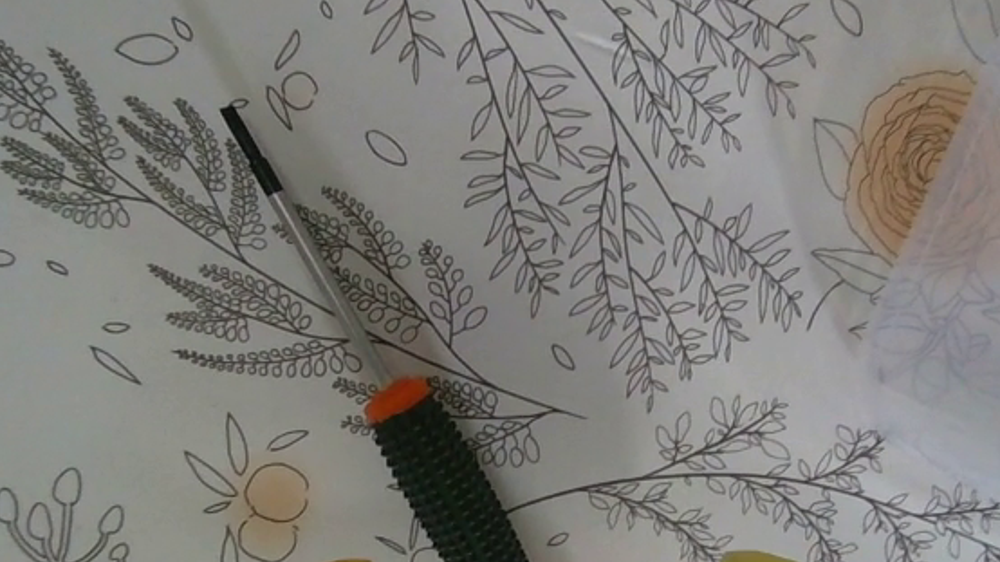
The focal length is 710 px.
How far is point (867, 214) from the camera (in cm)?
13.6
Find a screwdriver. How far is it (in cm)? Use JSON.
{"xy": [444, 485], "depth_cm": 11.2}
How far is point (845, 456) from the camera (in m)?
0.139
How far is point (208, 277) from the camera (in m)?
0.115
